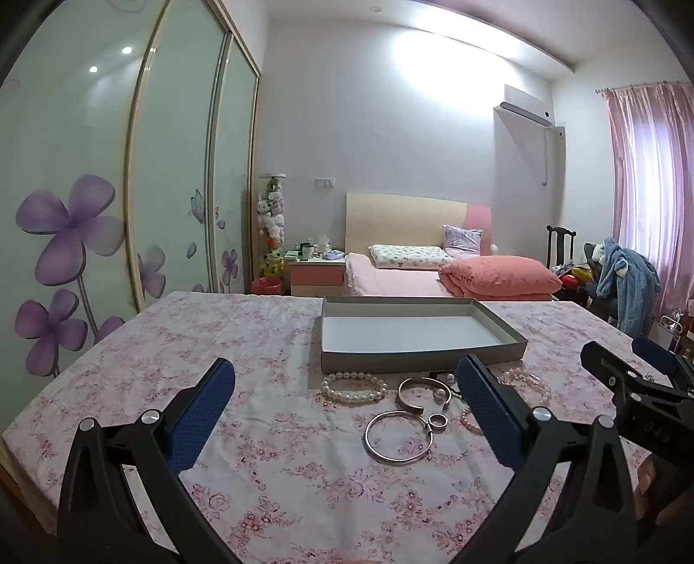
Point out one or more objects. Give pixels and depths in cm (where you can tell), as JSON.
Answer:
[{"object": "large silver bangle", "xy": [398, 438]}, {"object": "shallow grey box", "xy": [416, 359], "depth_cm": 33.5}, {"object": "white pearl bracelet", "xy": [354, 387]}, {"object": "silver cuff", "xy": [423, 392], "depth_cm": 30.3}, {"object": "small ring", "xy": [438, 421]}, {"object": "bed", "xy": [433, 277], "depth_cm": 185.9}]

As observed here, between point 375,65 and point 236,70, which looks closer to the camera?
point 236,70

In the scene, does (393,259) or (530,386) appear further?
(393,259)

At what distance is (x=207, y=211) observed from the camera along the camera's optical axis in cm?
146.5

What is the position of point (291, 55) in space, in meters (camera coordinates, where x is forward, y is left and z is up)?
(1.891, 0.536, 2.234)

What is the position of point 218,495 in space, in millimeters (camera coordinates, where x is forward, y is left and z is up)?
(148, 105, -175)

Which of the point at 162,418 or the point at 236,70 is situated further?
the point at 236,70

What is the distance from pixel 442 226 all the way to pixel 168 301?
236.2cm

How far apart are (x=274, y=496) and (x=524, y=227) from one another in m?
3.251

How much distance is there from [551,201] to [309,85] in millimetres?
3026

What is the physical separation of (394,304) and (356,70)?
2550 millimetres

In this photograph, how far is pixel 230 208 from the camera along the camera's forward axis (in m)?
1.825

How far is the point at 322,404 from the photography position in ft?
0.916

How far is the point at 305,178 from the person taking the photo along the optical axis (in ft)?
7.489

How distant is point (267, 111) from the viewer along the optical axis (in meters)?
2.062

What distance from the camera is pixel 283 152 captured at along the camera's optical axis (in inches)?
86.45

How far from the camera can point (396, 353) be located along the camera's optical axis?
33.0 centimetres

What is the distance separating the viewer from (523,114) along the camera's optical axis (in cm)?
205.2
